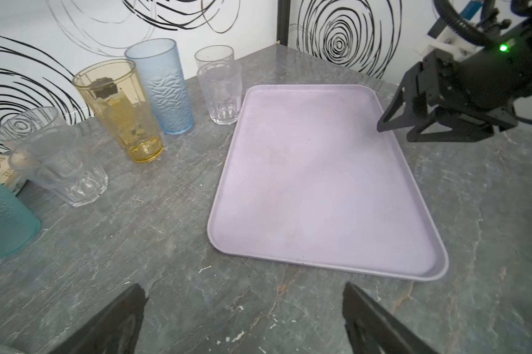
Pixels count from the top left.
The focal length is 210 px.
is the blue tumbler at pixel x=161, y=78 right of your jaws? Format: JSON

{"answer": false}

Find the blue tumbler at pixel x=161, y=78 in the image. Is the tray at pixel x=318, y=201 to the right or left of it? Format: JSON

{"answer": "right"}

Relative to the blue tumbler at pixel x=161, y=78, is the tray at pixel x=318, y=201 up or down in the image? Format: JSON

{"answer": "down"}

